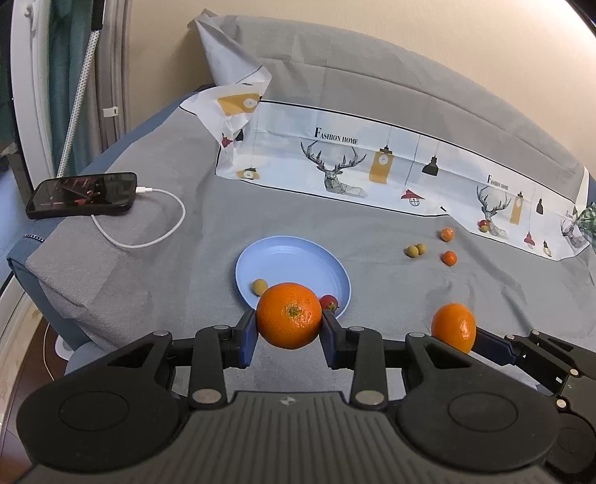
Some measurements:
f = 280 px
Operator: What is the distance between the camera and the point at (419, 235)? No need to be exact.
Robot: 0.66 m
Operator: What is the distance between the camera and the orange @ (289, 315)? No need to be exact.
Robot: 0.13 m
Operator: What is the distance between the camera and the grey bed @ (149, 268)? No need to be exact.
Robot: 0.32 m
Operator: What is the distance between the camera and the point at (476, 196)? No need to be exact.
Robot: 0.78 m
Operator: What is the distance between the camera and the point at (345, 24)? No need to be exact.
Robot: 0.63 m
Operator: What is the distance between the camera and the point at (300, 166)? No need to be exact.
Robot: 0.76 m
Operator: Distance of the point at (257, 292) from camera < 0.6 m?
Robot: yes
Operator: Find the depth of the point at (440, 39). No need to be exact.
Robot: 0.61 m
